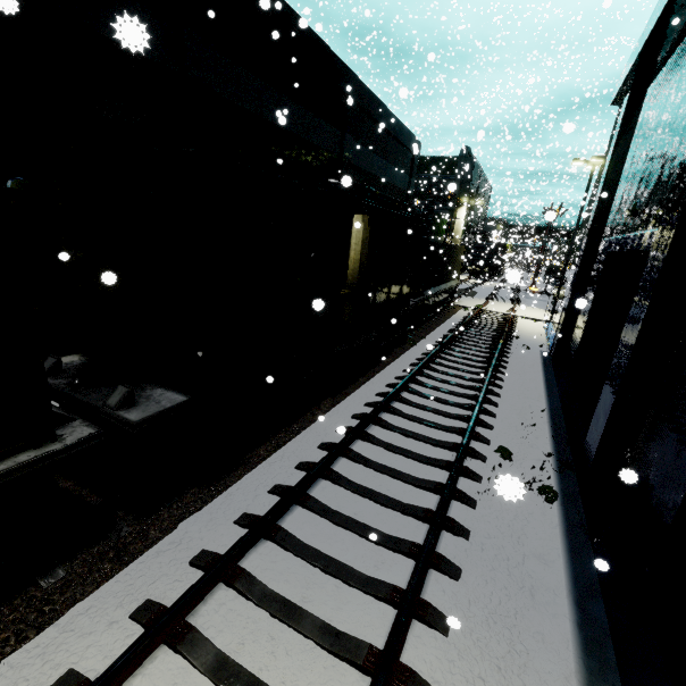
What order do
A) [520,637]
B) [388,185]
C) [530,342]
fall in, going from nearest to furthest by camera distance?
[520,637] → [530,342] → [388,185]

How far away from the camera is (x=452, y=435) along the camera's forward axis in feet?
26.7

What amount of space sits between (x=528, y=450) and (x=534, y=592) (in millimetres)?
3921

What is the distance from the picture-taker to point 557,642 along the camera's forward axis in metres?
4.13

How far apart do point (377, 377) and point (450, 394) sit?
2.27 metres

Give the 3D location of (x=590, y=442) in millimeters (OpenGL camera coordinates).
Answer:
(4831, -1929, -6977)

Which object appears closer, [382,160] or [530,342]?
[530,342]

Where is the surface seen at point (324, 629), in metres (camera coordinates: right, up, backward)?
(-0.19, -3.05, -3.86)

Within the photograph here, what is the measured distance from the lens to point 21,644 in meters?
3.63

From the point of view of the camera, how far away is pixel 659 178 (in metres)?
8.55

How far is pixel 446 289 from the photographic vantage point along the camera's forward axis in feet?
75.1

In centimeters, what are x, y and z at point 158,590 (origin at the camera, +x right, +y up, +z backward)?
(-209, -281, -417)

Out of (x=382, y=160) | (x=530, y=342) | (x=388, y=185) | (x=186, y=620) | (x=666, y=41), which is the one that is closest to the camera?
(x=186, y=620)

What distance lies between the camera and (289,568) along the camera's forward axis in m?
4.57

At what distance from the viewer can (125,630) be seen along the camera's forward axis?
371 cm

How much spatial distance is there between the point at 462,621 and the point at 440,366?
916 cm

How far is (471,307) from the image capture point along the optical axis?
23.8 m

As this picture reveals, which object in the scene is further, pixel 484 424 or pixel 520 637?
pixel 484 424

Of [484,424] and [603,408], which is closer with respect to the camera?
[603,408]

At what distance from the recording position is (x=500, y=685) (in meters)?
3.61

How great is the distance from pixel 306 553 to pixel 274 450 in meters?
2.61

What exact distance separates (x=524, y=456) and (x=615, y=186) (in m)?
11.6

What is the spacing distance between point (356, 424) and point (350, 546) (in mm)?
3376
